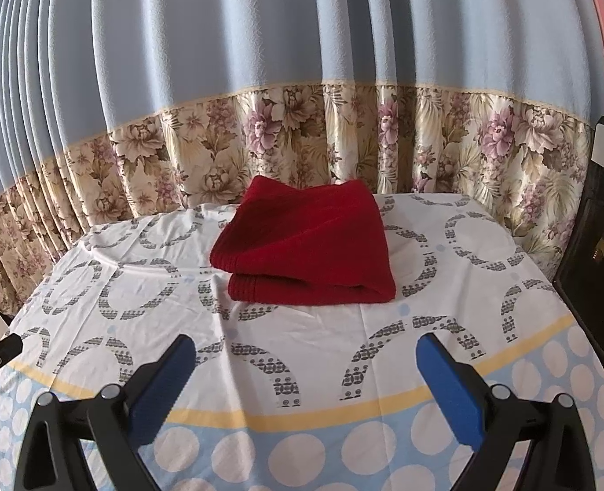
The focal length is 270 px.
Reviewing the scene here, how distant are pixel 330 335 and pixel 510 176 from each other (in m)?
0.589

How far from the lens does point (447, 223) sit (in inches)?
17.45

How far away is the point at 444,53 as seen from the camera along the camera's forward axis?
45.6cm

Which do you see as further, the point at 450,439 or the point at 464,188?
the point at 464,188

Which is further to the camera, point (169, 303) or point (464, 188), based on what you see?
point (464, 188)

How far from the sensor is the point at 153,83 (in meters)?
0.562

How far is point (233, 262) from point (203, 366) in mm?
126

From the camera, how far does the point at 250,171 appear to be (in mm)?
694

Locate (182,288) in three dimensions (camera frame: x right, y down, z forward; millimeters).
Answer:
(-178, 63, 372)

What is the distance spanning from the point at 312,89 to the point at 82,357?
768 mm

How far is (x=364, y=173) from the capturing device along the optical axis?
2.277ft

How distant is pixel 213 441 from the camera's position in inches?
7.36

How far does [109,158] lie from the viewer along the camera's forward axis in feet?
2.401

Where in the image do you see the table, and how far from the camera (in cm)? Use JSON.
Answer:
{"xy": [348, 472], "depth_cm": 15.8}

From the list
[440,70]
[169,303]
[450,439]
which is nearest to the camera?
[450,439]

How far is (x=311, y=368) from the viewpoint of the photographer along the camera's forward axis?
0.824 ft

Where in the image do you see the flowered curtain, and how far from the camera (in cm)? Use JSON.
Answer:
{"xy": [304, 142], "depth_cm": 71.5}

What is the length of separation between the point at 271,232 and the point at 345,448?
0.852 feet

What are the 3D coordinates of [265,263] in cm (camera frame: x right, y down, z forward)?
(-4.3, 2.1, 31.4)
